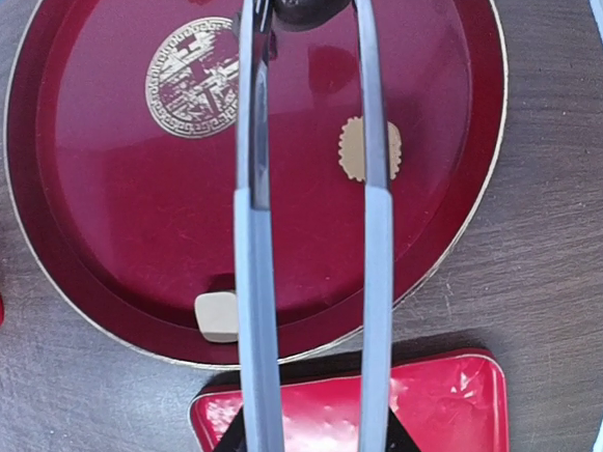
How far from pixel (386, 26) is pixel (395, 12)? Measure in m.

About 0.010 m apart.

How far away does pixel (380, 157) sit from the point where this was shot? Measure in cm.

Maybe 6.1 cm.

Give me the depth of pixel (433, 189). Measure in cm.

It's about 15.8 cm away.

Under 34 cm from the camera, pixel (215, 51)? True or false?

True.

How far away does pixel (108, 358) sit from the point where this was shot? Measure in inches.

Roughly 8.2 in from the viewpoint.

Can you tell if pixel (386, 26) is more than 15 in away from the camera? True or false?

False.

